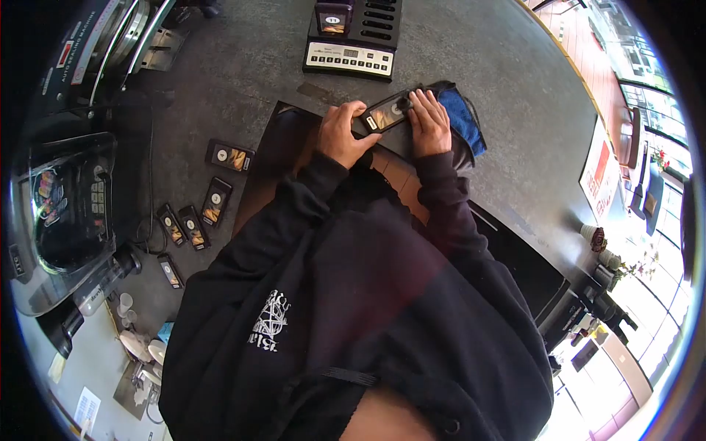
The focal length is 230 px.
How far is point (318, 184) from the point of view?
0.333 m

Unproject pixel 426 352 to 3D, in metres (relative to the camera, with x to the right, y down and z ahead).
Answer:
(0.061, 0.102, 0.161)

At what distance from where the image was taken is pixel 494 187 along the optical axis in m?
0.412

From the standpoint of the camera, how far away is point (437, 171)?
0.322m

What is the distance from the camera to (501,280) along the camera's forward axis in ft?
0.833

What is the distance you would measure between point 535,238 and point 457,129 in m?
0.405

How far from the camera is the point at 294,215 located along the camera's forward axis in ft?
1.073

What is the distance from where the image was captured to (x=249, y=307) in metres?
0.210

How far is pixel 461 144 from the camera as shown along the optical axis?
1.138 ft

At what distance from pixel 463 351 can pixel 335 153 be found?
293 mm

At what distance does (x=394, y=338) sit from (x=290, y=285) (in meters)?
0.130

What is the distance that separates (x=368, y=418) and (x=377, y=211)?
0.823ft

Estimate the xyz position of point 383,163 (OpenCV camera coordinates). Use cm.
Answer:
(16.4, -35.4, 117.5)

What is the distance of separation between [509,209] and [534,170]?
0.122m

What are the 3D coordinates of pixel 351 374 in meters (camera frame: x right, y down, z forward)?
(-0.001, 0.093, 0.124)

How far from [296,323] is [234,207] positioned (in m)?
0.286

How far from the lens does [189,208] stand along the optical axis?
1.218 ft

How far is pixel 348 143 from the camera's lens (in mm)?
313
